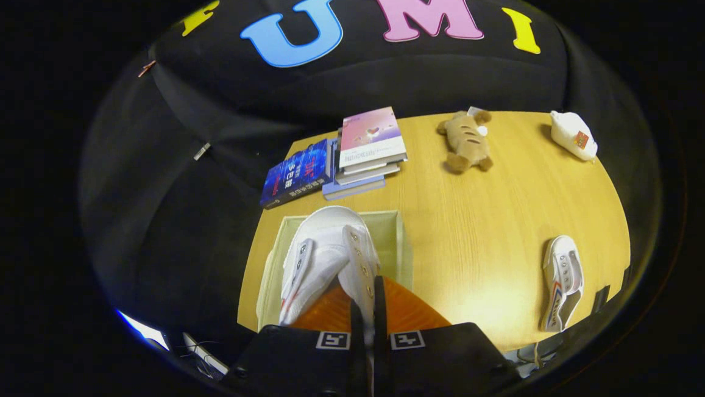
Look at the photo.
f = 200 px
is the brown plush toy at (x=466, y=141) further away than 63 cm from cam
No.
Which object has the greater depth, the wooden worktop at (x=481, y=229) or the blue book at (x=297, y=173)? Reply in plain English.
I'd go with the blue book.
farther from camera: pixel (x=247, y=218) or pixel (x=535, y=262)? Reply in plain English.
Pixel (x=247, y=218) is further.
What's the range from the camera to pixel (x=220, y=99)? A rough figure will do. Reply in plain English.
I'd say 59 cm.
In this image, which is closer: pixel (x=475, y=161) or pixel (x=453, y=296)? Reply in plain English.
Pixel (x=453, y=296), I think.
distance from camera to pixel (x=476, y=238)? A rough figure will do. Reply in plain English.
Roughly 34 cm from the viewpoint.
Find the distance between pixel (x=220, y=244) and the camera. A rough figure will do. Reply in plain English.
67 cm or so.
